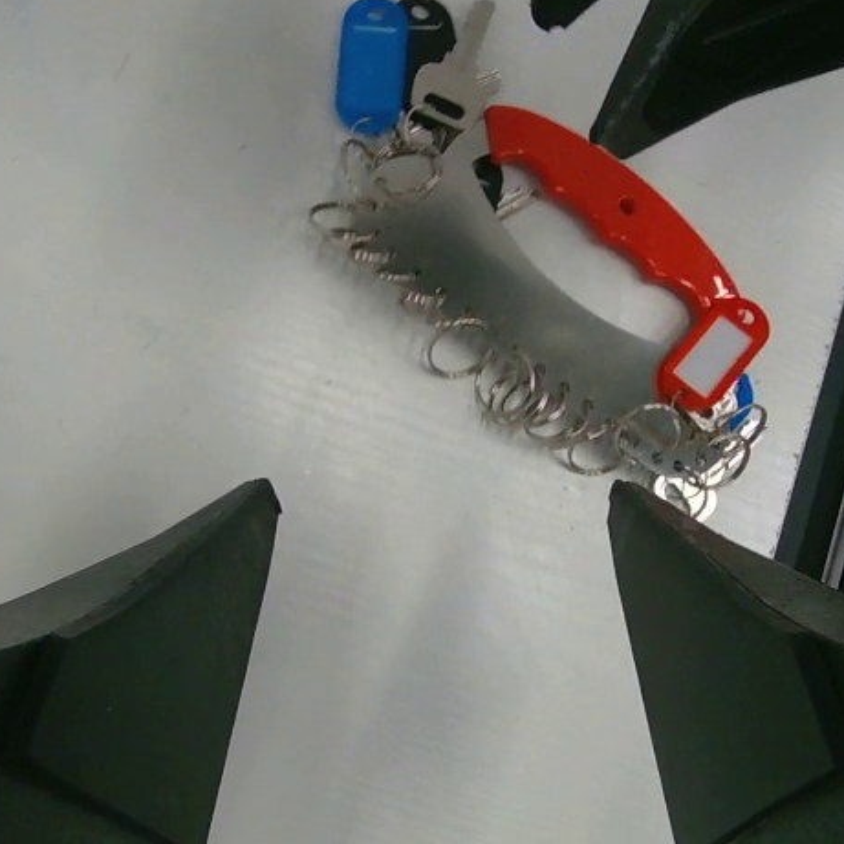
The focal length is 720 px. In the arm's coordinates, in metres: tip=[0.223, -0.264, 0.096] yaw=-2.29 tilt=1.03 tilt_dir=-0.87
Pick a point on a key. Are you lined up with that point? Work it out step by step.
Key: pixel (449, 92)
Spot straight below the gripper: (383, 501)
Error right in the image ≈ 0.020 m
Error up in the image ≈ 0.138 m
Image right, in the arm's axes = (cos(yaw), sin(yaw)) = (cos(-2.29), sin(-2.29)) = (-0.659, -0.752)
Image up, in the arm's axes = (-sin(yaw), cos(yaw)) = (0.752, -0.659)
Move = error right × image right + error up × image up = 0.020 × (-0.659, -0.752) + 0.138 × (0.752, -0.659) = (0.091, -0.106) m
New position = tip + move = (0.223, -0.264) + (0.091, -0.106) = (0.314, -0.370) m
Length of the move = √(0.091² + (-0.106)²) = 0.140 m
Lined up (within 0.02 m)? 0.140 ≥ 0.02, so no
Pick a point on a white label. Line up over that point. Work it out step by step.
White label: pixel (725, 341)
Spot straight below the gripper: (383, 501)
Error right in the image ≈ 0.116 m
Error up in the image ≈ 0.055 m
Image right, in the arm's axes = (cos(yaw), sin(yaw)) = (cos(-2.29), sin(-2.29)) = (-0.659, -0.752)
Image up, in the arm's axes = (-sin(yaw), cos(yaw)) = (0.752, -0.659)
Move = error right × image right + error up × image up = 0.116 × (-0.659, -0.752) + 0.055 × (0.752, -0.659) = (-0.035, -0.123) m
New position = tip + move = (0.223, -0.264) + (-0.035, -0.123) = (0.188, -0.387) m
Length of the move = √((-0.035)² + (-0.123)²) = 0.128 m
Lined up already (within 0.02 m)? 0.128 ≥ 0.02, so no
